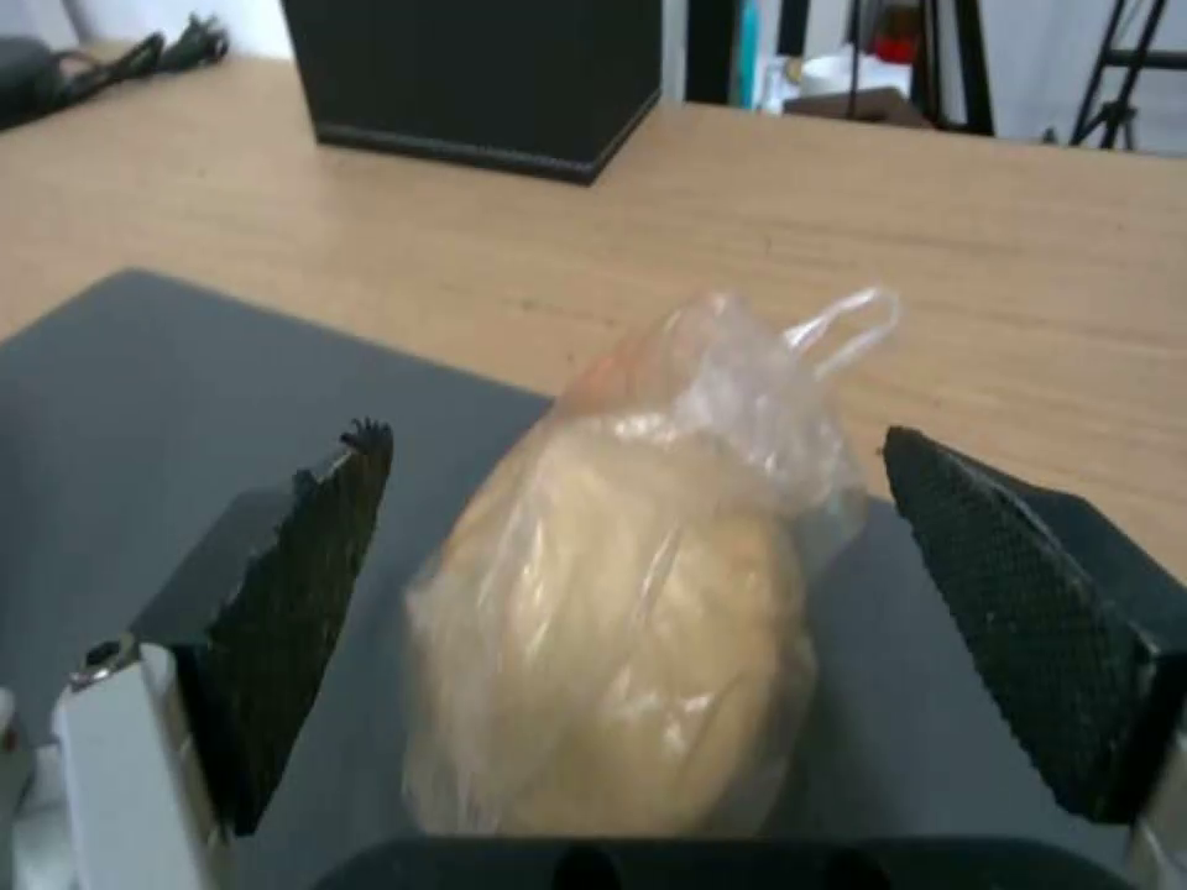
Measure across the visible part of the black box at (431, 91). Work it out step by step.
Real size ≈ 22.1 cm
Opposite edges: (306, 91), (658, 91)
Size in the image = 658 − 306 = 352 px
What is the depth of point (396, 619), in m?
0.160
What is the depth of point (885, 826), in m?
0.123
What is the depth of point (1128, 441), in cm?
18.5
